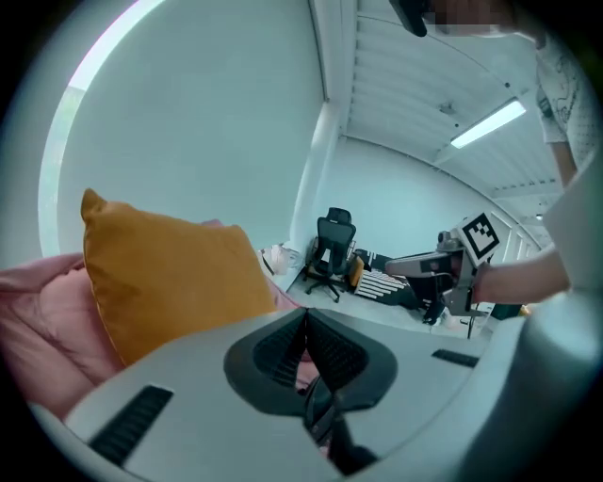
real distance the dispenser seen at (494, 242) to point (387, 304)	no dispenser in this image
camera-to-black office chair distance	6 ft
